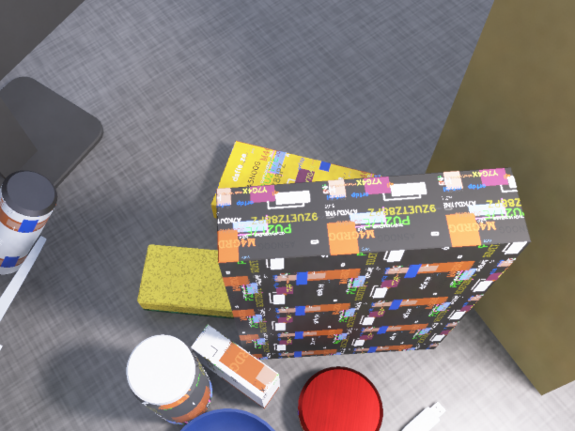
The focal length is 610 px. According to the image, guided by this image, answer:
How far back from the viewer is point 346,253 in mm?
410

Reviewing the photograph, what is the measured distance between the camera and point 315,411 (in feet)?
2.02

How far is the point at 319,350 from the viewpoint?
2.141 ft

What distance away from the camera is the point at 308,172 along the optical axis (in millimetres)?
734

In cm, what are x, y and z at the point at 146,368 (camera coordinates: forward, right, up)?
(53.8, -12.6, -13.6)

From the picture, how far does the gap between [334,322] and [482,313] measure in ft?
0.70

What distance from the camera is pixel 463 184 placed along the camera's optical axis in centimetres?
43.1

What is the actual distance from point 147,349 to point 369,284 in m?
0.21

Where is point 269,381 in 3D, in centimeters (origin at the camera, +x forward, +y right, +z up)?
(59.8, -1.8, -16.2)

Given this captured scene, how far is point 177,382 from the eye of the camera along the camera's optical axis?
533mm

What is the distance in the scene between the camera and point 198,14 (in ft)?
2.93

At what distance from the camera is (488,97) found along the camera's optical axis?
0.49m

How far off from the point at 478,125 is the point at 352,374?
27.8 centimetres
